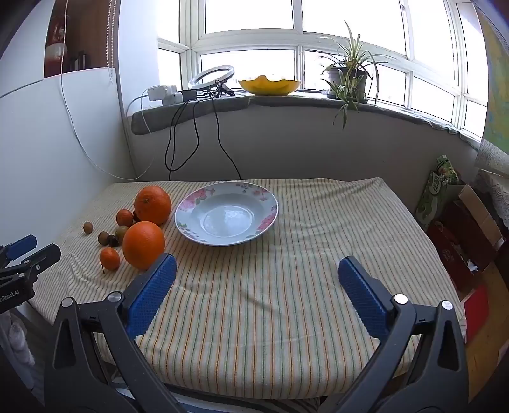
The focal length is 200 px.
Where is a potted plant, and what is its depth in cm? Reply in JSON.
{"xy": [349, 71], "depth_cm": 39.9}
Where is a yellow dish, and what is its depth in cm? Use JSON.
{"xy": [260, 86], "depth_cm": 48.7}
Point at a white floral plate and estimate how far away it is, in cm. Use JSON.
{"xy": [223, 213], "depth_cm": 36.3}
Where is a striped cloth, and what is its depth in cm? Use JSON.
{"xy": [258, 319], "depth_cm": 19.3}
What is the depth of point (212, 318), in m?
0.19
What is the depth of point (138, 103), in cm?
57.9
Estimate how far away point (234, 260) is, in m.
0.27
